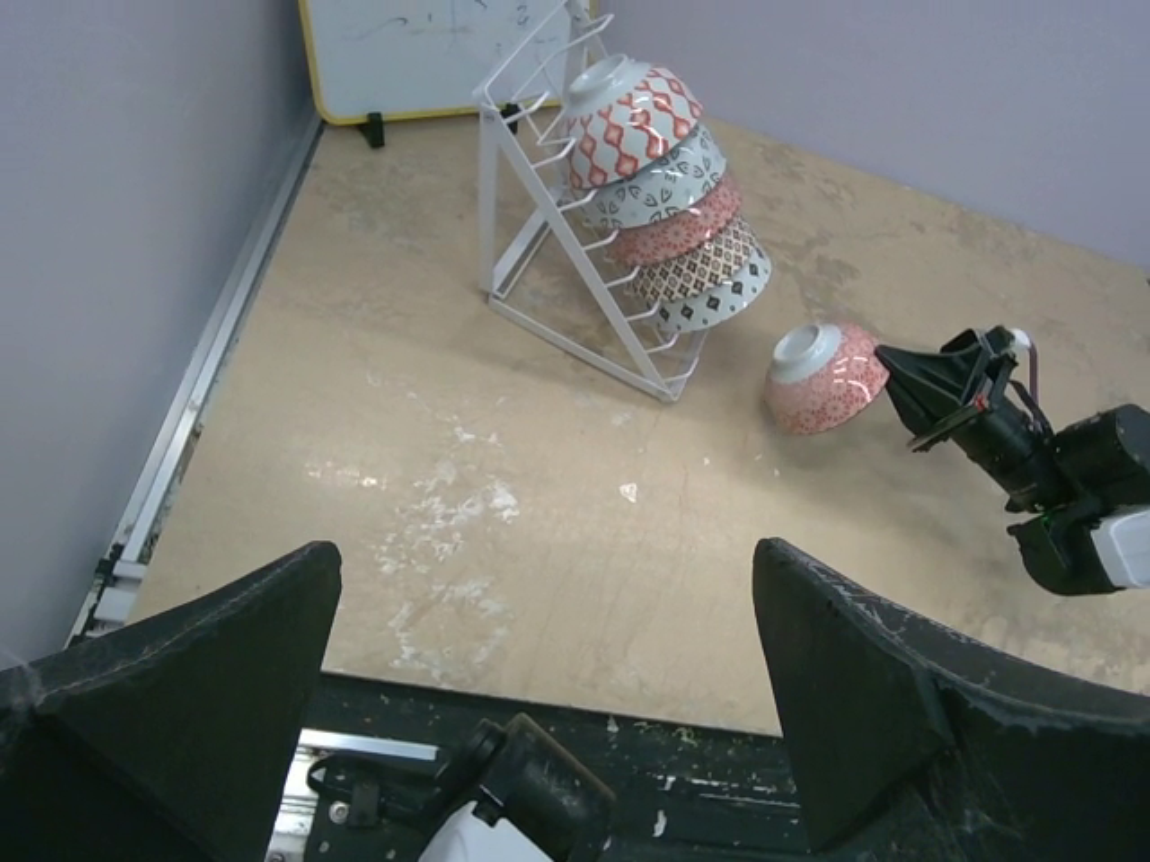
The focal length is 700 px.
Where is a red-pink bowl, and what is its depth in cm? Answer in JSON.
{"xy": [823, 378], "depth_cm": 57.9}
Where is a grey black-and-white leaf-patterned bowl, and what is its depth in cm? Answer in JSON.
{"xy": [680, 178], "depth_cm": 50.2}
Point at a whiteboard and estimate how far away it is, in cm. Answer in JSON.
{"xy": [392, 58], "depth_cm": 64.5}
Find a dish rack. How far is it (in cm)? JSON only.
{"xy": [649, 351], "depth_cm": 60.3}
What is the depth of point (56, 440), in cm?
41.4
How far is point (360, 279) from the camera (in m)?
0.61
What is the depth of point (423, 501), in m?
0.54
